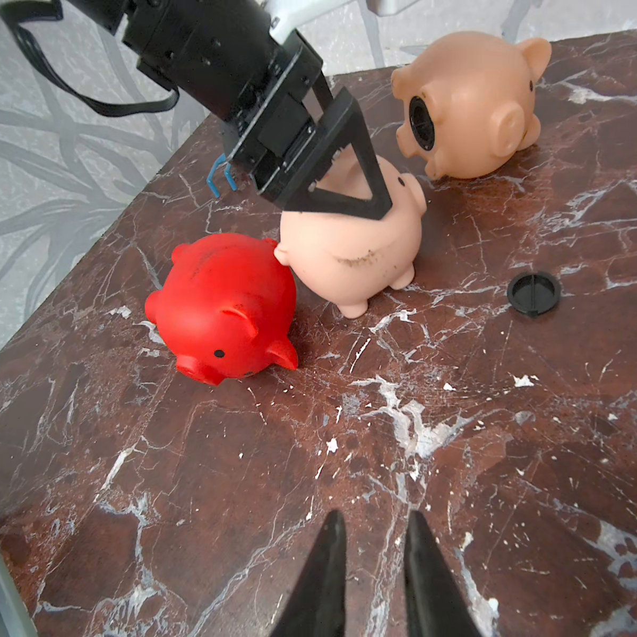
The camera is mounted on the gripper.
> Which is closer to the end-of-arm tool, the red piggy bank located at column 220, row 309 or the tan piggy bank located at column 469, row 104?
the red piggy bank
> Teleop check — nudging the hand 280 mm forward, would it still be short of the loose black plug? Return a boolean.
false
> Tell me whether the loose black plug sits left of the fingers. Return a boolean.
false
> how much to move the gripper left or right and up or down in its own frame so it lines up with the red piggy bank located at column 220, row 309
left by 112 mm / down by 21 mm
